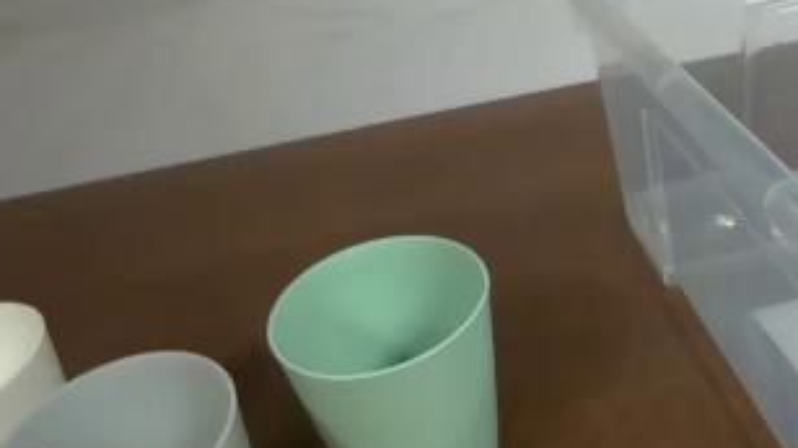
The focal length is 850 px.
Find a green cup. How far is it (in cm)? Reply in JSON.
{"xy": [382, 335], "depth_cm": 33.8}
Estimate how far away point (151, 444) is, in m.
0.296
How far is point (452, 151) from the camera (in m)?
0.573
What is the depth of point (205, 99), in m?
0.611
